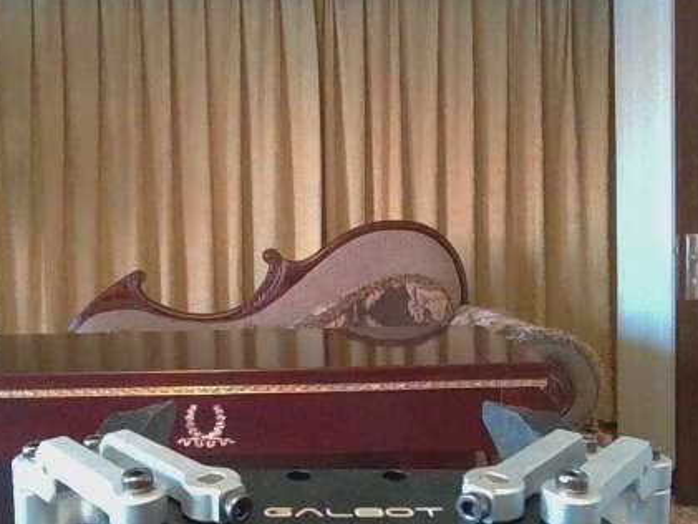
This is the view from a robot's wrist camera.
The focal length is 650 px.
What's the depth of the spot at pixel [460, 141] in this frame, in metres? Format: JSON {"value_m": 3.316}
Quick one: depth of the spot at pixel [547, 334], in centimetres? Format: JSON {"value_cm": 190.5}
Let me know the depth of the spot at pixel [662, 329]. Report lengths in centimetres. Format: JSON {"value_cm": 260.2}
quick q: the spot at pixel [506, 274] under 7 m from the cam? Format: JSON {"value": true}
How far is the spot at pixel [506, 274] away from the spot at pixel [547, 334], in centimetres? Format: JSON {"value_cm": 148.7}
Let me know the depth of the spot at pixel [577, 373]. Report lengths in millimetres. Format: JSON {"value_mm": 1911}
